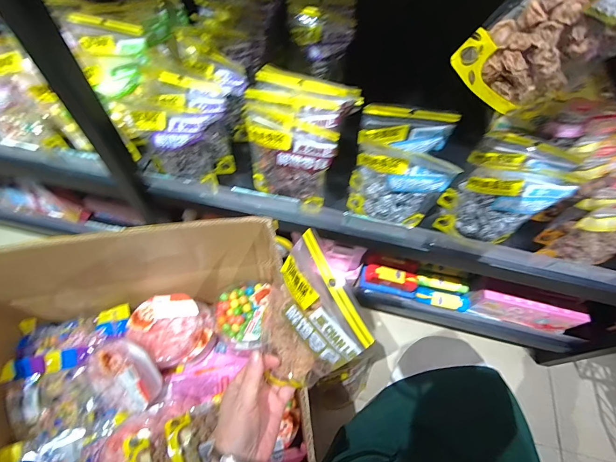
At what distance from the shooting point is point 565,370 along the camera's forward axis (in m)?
0.818

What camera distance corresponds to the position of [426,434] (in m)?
0.422

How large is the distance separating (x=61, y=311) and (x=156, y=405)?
0.279 m

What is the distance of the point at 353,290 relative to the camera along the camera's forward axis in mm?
732

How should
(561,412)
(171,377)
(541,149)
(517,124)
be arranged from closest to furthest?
(541,149)
(517,124)
(171,377)
(561,412)

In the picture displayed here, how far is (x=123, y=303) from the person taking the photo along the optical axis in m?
0.699

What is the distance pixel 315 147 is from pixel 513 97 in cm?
20.7

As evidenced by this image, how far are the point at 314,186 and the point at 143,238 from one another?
0.279 metres

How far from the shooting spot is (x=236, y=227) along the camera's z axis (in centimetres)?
52.2

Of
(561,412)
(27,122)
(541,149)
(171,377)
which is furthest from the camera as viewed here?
(561,412)

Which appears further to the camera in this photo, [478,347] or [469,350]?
[478,347]

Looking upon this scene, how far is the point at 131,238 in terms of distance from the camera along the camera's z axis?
50.3cm

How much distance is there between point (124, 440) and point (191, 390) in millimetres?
132

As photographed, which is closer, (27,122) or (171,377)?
(27,122)

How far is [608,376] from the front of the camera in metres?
0.814

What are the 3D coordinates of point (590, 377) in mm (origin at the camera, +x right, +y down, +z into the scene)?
(700, 364, 814)

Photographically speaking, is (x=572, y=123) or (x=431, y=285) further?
(x=431, y=285)

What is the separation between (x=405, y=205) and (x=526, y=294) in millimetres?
406

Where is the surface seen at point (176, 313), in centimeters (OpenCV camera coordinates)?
(-27.4, 17.2, 68.1)

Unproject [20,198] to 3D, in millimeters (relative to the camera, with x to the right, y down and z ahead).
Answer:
(-672, -77, 767)

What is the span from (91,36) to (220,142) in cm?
26.5

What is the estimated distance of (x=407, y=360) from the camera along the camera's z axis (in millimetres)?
513

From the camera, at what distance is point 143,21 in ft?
1.717
